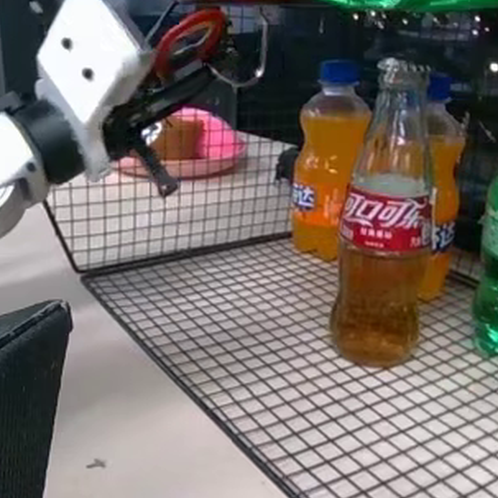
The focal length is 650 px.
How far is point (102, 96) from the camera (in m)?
0.318
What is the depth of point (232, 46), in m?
0.383
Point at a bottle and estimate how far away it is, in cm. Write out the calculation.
Location: (383, 253)
Endpoints: (373, 365), (401, 63)
Apparent size = sqrt((401 - 373)^2 + (365 - 63)^2) = 303 px
Actual size: about 17.4 cm
Depth = focal length * actual size / apparent size = 650 * 17.4 / 303 = 37.3 cm
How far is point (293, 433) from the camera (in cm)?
32.9
